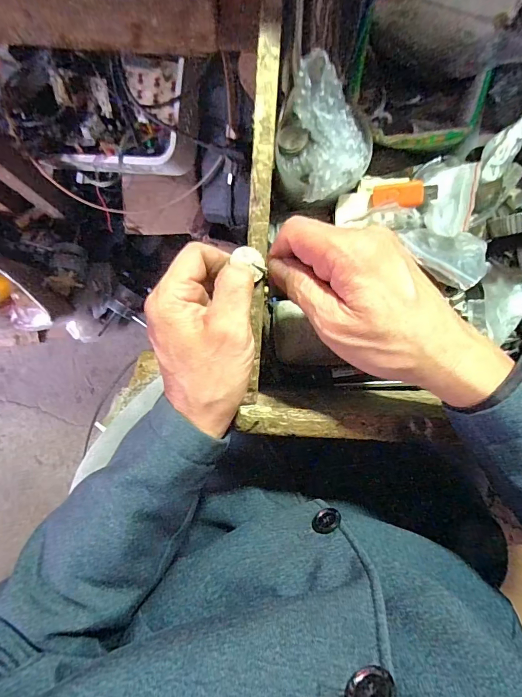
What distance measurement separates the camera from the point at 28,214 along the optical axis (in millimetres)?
864

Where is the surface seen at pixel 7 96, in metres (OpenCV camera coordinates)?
(-0.449, -0.446, 0.693)

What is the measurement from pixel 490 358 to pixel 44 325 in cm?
84.3

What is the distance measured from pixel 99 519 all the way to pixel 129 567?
39 mm

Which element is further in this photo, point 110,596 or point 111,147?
point 111,147

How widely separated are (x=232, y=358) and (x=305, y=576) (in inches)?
5.95

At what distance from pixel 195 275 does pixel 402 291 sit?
126 mm

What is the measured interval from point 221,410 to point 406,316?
121mm

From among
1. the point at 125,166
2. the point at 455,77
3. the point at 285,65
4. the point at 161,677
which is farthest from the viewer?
the point at 125,166

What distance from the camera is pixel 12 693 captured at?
8.43 inches

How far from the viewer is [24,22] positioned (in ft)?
1.100

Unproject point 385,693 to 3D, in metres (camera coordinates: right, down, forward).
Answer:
(0.053, 0.145, 0.165)

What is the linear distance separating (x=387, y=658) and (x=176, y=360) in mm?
185

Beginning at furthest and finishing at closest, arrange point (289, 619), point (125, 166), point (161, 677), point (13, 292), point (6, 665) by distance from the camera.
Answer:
point (13, 292) → point (125, 166) → point (6, 665) → point (289, 619) → point (161, 677)

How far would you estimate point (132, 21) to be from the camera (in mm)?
330

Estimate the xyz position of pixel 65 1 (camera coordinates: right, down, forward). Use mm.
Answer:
(-156, -277, 314)

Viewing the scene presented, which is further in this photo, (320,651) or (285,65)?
(285,65)

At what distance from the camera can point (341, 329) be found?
22.1 cm

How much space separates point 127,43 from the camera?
0.351 m

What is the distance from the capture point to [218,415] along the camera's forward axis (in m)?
0.243

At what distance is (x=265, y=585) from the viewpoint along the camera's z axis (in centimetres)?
25.6

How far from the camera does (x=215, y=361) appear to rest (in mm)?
232

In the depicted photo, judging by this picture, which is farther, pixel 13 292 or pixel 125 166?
pixel 13 292
